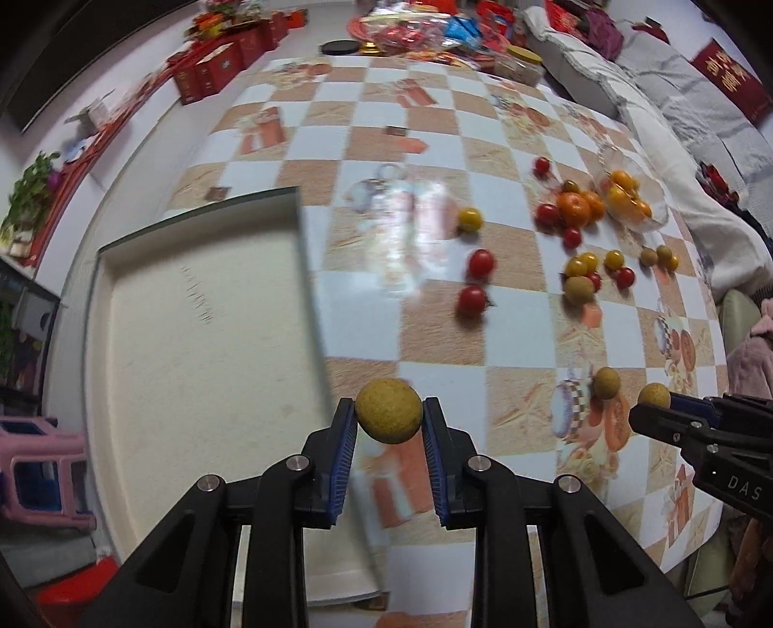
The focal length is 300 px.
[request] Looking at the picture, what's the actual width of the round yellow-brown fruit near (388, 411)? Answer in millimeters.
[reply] 26 mm.
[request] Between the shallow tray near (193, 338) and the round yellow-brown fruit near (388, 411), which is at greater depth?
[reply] The shallow tray.
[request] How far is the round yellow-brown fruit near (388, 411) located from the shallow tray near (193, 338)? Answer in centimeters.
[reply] 17.0 cm.
